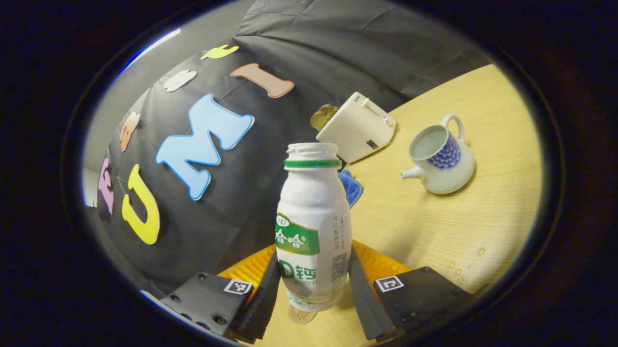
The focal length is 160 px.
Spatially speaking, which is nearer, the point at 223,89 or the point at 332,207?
the point at 332,207

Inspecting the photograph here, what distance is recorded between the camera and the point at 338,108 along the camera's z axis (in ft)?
1.461

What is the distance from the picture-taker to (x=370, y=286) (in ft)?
0.203

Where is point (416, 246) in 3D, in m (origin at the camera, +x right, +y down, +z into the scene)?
(0.120, 0.092, 0.132)

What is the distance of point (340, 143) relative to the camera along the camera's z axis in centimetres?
47.6

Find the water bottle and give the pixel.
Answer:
(314, 226)

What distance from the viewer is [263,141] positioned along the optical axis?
0.513 meters

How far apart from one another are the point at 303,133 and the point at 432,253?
0.556 meters

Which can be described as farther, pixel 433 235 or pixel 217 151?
pixel 217 151

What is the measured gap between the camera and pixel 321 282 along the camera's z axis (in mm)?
93

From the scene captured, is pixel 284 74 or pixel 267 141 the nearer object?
pixel 267 141

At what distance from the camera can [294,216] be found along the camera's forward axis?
3.56 inches

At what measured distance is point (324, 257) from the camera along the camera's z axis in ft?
0.297

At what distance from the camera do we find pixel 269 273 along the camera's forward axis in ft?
0.272

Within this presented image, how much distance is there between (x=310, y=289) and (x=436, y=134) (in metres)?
0.233

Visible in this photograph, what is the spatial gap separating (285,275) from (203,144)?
1.782ft

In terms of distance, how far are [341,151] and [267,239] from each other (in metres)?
0.434

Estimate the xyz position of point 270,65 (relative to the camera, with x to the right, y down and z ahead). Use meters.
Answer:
(-0.211, -0.627, 0.561)
